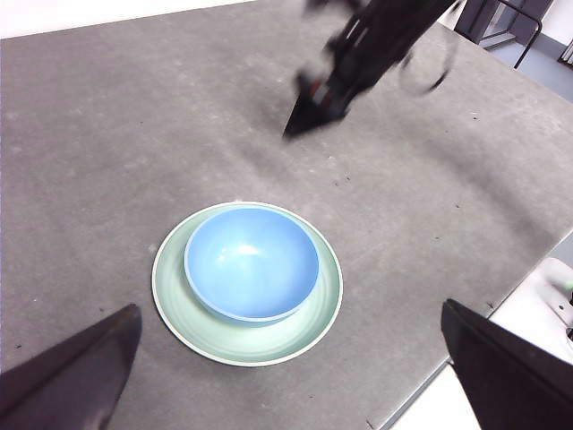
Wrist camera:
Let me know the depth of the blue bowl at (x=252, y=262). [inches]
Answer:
18 in
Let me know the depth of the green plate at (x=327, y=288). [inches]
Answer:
18 in
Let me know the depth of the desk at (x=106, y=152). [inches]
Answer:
21 in
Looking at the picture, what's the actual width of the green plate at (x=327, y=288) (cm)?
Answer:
21 cm
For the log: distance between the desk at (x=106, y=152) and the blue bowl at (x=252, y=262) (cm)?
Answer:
25 cm
